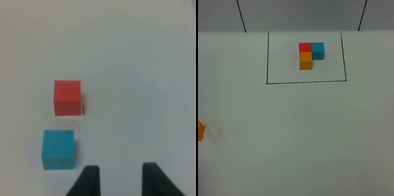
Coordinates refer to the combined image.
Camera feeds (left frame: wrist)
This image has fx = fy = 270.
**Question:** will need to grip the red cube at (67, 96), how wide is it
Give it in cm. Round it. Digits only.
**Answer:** 4

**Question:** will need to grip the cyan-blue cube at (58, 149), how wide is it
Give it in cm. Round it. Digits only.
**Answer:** 4

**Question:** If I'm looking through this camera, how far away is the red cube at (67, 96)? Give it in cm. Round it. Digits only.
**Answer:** 41

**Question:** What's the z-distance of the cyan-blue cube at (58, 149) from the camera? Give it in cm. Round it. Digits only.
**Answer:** 36

